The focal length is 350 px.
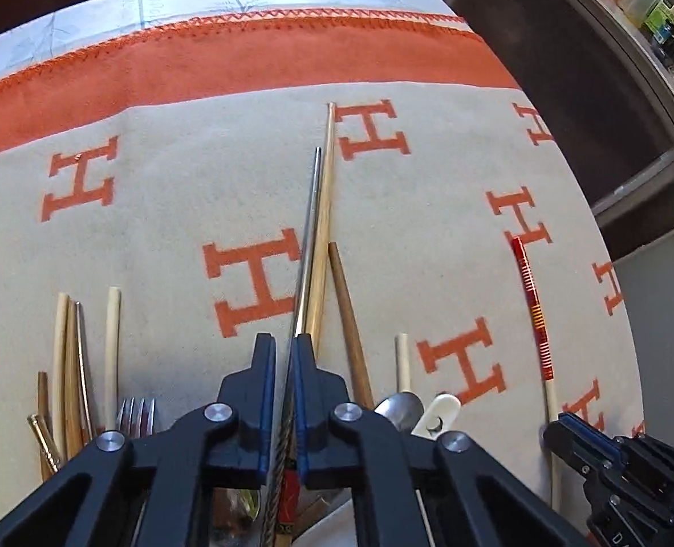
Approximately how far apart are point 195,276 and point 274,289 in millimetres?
37

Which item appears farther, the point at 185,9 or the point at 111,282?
the point at 185,9

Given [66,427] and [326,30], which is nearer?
[66,427]

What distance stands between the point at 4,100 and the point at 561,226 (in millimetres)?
434

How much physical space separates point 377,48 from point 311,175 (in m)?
0.143

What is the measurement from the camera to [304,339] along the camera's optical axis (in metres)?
0.118

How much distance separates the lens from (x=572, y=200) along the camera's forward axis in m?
0.241

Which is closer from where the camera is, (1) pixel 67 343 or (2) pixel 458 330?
(1) pixel 67 343

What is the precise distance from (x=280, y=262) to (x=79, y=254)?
0.336 feet

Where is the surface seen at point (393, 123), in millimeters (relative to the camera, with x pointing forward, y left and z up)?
(212, -39, 96)

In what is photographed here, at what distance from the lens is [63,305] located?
129 mm

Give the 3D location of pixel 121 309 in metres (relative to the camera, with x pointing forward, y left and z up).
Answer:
(0.138, 0.098, -0.018)

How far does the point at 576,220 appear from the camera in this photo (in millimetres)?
236

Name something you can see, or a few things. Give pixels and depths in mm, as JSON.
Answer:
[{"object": "steel chopstick", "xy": [313, 227], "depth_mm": 173}]

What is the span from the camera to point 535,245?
0.213 meters

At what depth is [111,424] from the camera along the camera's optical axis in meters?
0.121

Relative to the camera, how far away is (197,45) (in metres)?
0.196

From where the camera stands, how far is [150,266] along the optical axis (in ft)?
0.485
